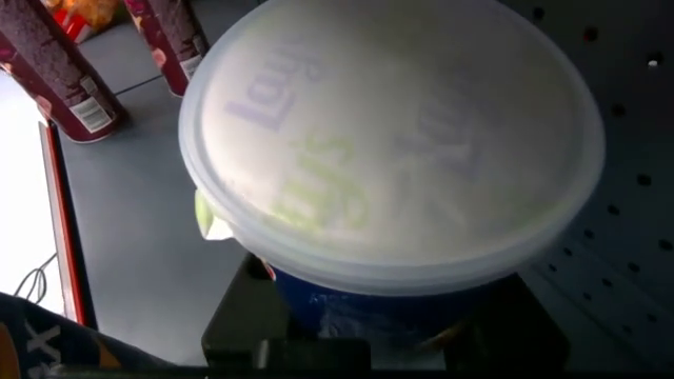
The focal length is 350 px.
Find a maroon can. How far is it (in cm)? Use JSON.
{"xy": [43, 61], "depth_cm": 31.7}
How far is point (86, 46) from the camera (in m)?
0.54
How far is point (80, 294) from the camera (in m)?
0.28
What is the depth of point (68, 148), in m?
0.39
